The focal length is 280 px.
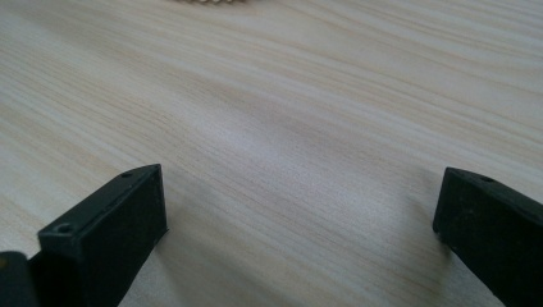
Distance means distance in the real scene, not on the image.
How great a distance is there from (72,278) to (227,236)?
0.172 ft

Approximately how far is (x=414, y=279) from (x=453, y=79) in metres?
0.09

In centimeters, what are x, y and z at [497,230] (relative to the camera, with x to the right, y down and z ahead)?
(5.1, 1.7, 6.2)

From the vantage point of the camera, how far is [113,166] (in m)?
0.11

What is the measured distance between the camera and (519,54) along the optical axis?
0.13 metres

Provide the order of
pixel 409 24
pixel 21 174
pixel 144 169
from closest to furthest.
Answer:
pixel 144 169 < pixel 21 174 < pixel 409 24

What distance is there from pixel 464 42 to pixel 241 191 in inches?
5.18

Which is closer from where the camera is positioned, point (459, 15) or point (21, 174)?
point (21, 174)

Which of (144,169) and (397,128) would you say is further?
(397,128)

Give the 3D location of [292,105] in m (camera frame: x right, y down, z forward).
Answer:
(0.009, -0.021, 0.120)

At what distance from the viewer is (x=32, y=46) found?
13.7cm

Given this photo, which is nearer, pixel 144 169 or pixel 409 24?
pixel 144 169

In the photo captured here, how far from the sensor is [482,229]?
66 millimetres

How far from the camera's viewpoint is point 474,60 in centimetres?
13.2

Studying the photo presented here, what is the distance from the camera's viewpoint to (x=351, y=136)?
0.11 meters

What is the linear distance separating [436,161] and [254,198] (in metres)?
0.07

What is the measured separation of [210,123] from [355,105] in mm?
62

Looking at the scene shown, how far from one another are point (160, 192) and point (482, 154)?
0.393 feet

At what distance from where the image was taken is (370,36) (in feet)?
0.46

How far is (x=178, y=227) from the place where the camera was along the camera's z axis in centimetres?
9.9

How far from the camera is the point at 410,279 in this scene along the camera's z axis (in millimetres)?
91

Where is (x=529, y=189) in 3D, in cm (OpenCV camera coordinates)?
(9.7, 1.4, 10.4)

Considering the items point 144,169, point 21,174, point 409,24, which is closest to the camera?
point 144,169
